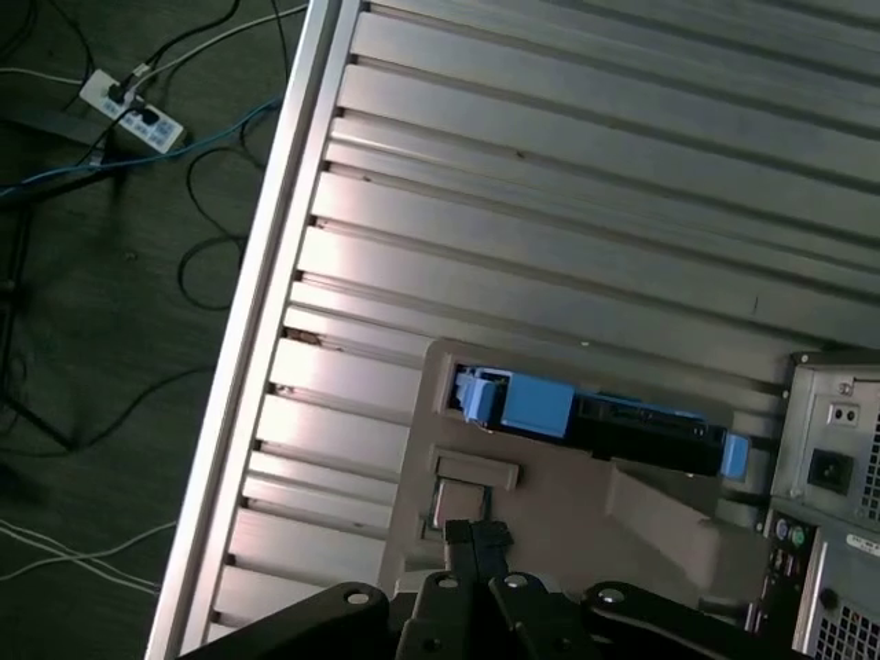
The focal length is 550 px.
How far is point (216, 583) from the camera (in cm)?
36.9
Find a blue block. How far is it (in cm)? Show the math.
Location: (539, 404)
Opposite edges: (506, 398), (568, 412)
Span in pixels = √((568 - 506)² + (412 - 398)²) = 64 px
True span ≈ 2.5 cm
Distance = focal length · true span / span in pixels = 550 · 2.5 / 64 = 21.5 cm
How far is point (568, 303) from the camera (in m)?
0.38
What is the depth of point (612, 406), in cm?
22.6
